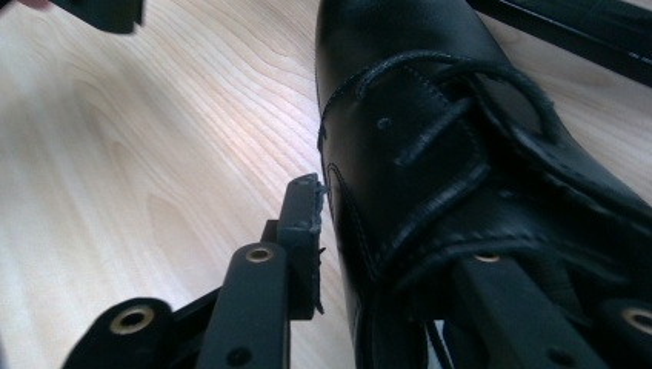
depth reading for pixel (x=256, y=255)	71 mm
pixel (x=97, y=16) camera distance	130 mm
range to pixel (x=528, y=152)	76 mm
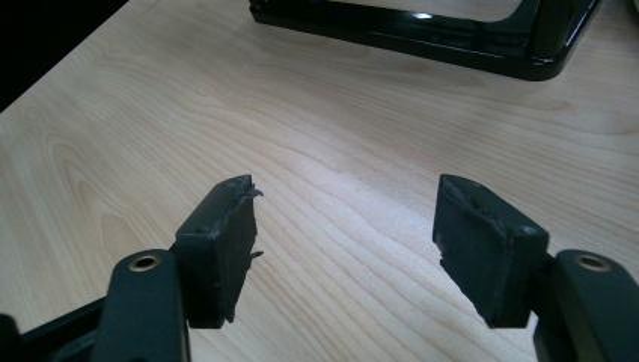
depth reading for pixel (x=222, y=112)	272 mm
pixel (x=140, y=24) camera distance	416 mm
range to pixel (x=443, y=332)	143 mm
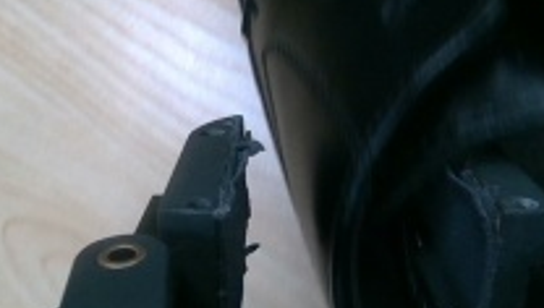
depth reading for pixel (x=179, y=257)	77 mm
pixel (x=92, y=212) camera distance	199 mm
range to pixel (x=24, y=116)	220 mm
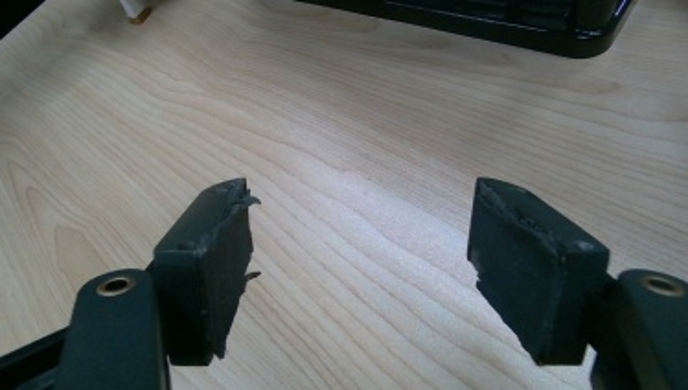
depth reading for pixel (x=205, y=332)	71 mm
pixel (x=503, y=116) camera distance	191 mm
range to pixel (x=287, y=124)	231 mm
